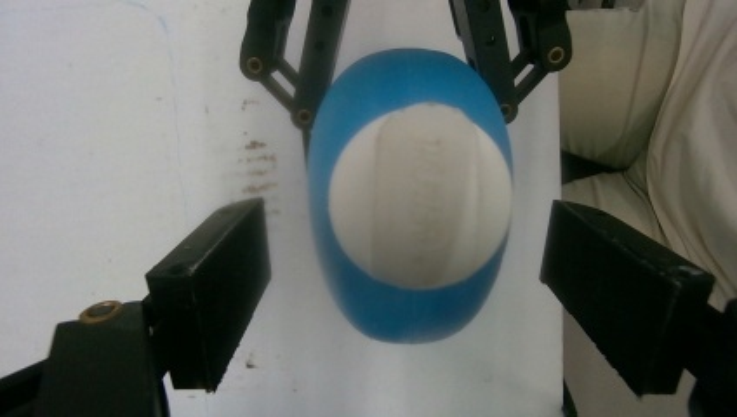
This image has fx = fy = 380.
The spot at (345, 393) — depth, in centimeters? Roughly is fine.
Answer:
31 cm
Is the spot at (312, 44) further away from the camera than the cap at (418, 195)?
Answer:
Yes
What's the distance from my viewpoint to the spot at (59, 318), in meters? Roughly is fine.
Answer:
0.31 m
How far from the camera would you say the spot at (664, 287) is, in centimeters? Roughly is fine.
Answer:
7 cm
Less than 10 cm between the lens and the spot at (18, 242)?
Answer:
No
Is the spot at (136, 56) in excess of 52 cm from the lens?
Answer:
No
